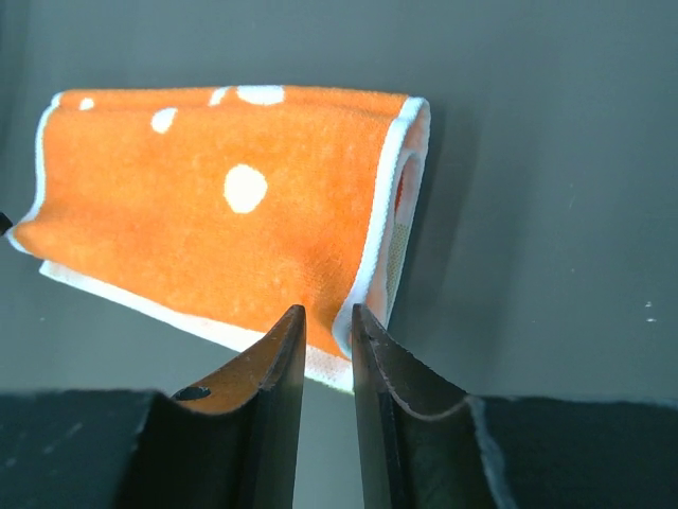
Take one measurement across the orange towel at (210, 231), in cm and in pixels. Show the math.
Real size ≈ 13.1 cm
Endpoints: (183, 329), (251, 86)
Size in pixels = sqrt((251 - 183)^2 + (329 - 86)^2) = 252 px
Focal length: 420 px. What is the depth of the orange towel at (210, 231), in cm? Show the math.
Distance = focal length * real size / size in pixels = 420 * 13.1 / 252 = 21.8 cm
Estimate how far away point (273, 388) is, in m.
0.077
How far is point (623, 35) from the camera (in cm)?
15.2
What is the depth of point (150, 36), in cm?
26.7
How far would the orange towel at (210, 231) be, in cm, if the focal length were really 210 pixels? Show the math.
Distance = focal length * real size / size in pixels = 210 * 13.1 / 252 = 10.9 cm
